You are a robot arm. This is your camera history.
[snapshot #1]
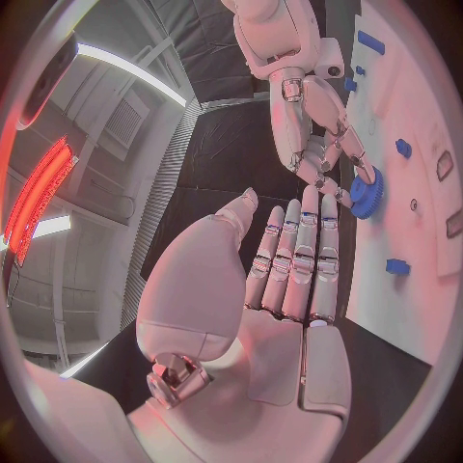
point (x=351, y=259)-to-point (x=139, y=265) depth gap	37.0 inches
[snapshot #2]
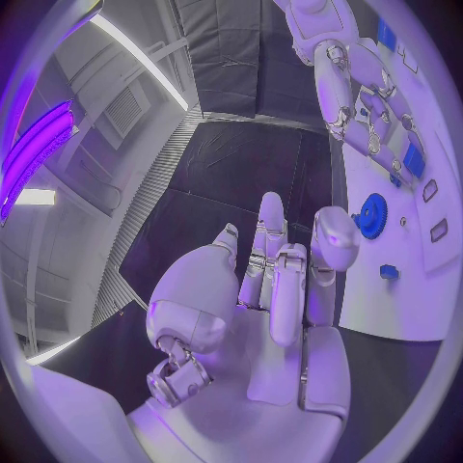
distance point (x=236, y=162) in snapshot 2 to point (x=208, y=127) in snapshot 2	23.0 inches
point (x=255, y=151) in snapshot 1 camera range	32.9 inches
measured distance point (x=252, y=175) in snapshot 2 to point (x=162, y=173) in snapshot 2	36.2 inches
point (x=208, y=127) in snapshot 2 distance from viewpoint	46.8 inches
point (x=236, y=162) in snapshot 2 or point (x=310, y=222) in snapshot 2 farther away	point (x=236, y=162) in snapshot 2
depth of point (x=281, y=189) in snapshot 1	28.3 inches
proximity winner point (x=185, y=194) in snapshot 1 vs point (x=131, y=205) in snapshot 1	point (x=185, y=194) in snapshot 1
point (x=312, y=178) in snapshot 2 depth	30.4 inches
